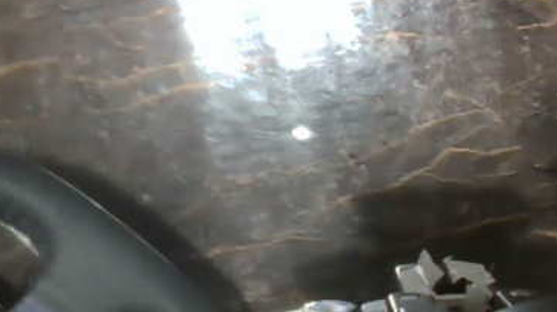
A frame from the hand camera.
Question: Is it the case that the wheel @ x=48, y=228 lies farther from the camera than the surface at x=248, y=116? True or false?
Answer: False

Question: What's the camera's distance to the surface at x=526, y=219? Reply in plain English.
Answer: About 16.4 in from the camera.

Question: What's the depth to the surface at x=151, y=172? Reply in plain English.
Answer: The depth is 16.9 in.

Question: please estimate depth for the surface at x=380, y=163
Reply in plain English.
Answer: Estimated at 16.5 in.

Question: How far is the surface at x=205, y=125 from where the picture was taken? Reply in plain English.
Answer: It's about 16.6 in away.

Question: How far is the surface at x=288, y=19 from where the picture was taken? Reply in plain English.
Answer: The surface at x=288, y=19 sits about 16.2 in away.

